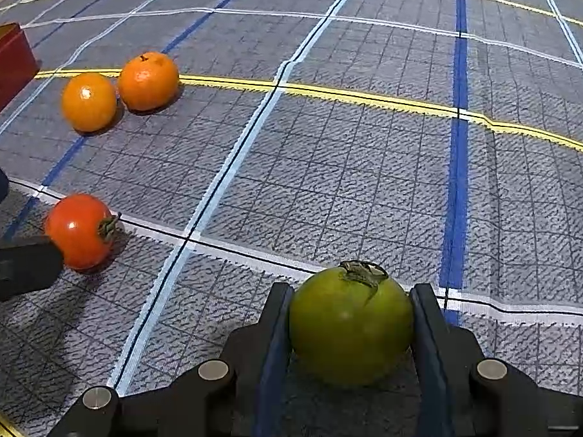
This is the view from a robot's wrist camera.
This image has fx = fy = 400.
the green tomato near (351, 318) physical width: 3.4cm
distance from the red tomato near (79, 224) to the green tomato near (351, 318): 11.0cm
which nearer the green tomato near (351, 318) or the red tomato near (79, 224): The green tomato
